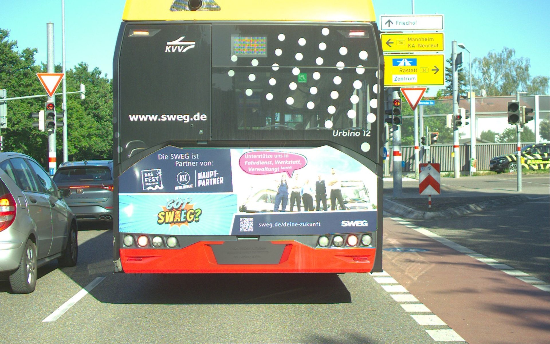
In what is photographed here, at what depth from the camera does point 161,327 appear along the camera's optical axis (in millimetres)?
8649

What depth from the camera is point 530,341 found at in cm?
807

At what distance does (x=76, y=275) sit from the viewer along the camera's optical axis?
12543 millimetres

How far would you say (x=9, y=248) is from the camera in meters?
10.3

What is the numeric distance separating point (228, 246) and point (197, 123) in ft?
3.83

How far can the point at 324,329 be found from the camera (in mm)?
8609

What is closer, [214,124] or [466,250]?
[214,124]

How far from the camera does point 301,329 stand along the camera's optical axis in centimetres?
852

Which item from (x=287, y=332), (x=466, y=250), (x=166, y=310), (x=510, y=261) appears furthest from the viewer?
(x=466, y=250)

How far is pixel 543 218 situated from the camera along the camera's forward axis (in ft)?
74.6

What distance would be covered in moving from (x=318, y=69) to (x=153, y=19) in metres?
1.61

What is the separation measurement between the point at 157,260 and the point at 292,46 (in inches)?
91.9

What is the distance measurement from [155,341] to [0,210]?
364 cm

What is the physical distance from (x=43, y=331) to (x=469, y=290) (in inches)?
193

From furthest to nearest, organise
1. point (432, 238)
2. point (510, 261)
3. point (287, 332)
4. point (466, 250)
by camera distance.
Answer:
point (432, 238)
point (466, 250)
point (510, 261)
point (287, 332)

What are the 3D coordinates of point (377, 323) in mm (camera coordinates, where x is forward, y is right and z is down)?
(8951, 955, 1401)

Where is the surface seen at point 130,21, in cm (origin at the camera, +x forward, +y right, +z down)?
(913, -133, -136)

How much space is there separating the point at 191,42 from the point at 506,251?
8.21 m

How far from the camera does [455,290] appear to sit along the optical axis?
11.0 metres

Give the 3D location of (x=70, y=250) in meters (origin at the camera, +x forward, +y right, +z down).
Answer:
(13.07, -2.70, 1.09)

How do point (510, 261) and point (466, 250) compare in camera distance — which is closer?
point (510, 261)

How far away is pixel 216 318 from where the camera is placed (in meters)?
9.24

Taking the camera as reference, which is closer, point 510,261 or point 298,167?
point 298,167
